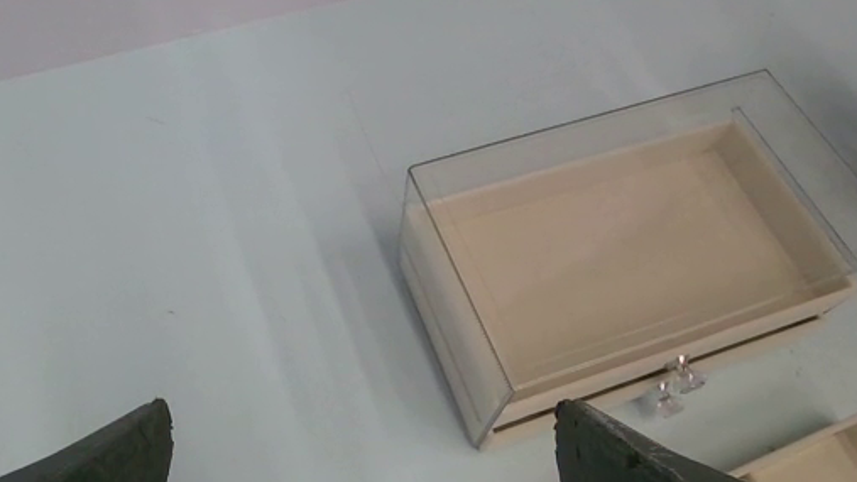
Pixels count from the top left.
> Along the line the hand is pointing, how far ahead of the fingertips does the beige tray at pixel (844,472) lie?
A. 10.3 cm
B. 20.1 cm
A. 10.3 cm
> Which way is the box at pixel (577,256), left or right of the gripper jaws?
A. left
B. right
B. right
> To grab the beige tray at pixel (844,472), do I steer left or right?
A. right
B. left
A. right
